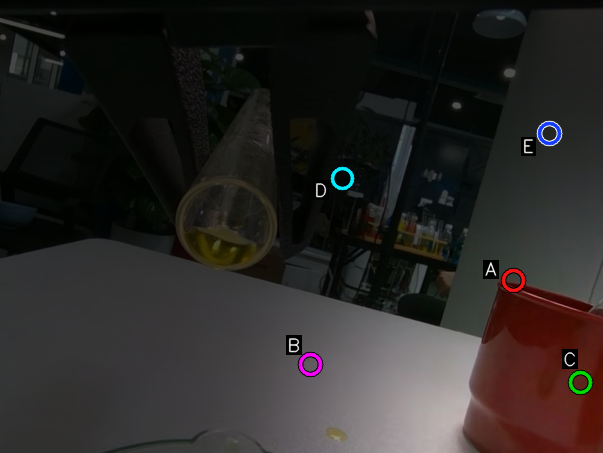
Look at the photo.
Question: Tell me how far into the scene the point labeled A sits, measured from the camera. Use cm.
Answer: Relative to the camera, the point labeled A sits at a depth of 69.9 cm.

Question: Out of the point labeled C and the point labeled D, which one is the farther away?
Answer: Given the point labeled C and the point labeled D, the farther one from the lens is the point labeled D.

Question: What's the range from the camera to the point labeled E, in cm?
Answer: The camera sees the point labeled E at a depth of 71.0 cm.

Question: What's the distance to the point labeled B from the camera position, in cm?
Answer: The range from the camera to the point labeled B is 28.0 cm.

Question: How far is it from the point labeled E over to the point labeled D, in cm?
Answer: The distance of the point labeled E from the point labeled D is about 193.6 cm.

